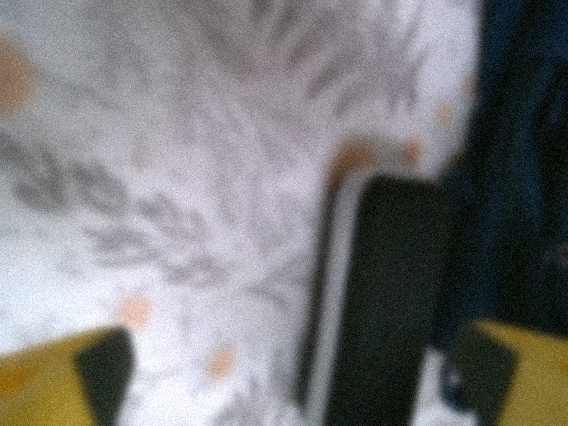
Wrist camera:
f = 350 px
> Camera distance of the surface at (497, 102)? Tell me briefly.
Its depth is about 0.255 metres.
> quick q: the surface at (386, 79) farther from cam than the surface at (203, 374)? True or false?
True
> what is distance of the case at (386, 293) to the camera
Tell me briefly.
Close to 0.186 metres.
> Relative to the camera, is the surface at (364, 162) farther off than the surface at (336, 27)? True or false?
True
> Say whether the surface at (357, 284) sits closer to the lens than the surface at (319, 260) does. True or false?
True
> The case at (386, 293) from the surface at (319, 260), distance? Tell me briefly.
0.044 metres
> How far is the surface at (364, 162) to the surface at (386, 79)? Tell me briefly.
About 0.053 metres.
